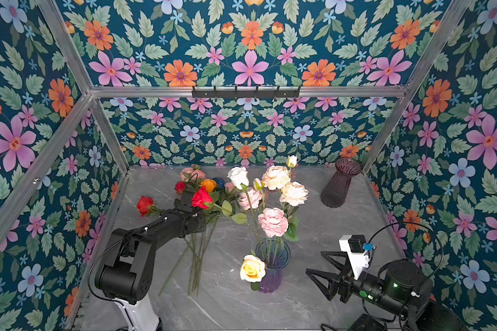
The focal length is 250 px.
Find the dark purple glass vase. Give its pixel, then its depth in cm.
(334, 194), 109.2 cm
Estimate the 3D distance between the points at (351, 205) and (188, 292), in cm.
75.7
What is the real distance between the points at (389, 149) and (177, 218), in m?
0.96
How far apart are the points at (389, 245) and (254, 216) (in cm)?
62.6
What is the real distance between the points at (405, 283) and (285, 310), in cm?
45.4
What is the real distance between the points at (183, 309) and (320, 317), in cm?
44.5
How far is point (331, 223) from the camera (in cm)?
103.6
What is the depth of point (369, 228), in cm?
101.5
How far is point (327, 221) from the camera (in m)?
1.04
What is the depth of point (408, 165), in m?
0.97
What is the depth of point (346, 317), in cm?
80.9
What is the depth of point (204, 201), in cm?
65.2
